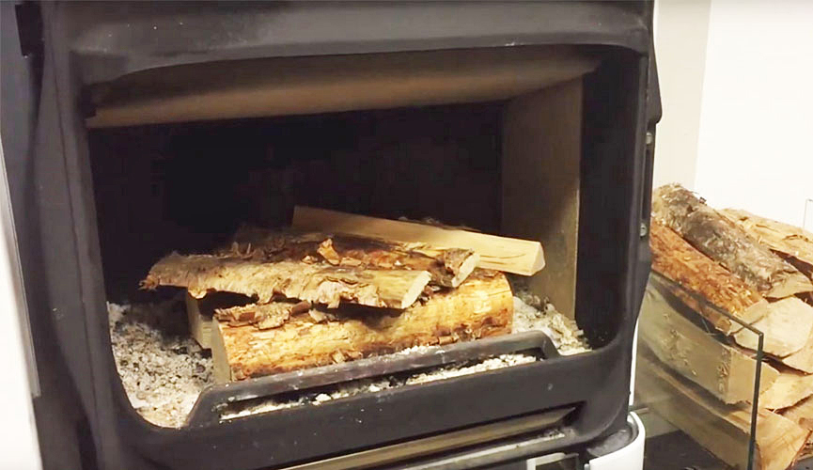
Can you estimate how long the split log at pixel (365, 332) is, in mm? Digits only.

251

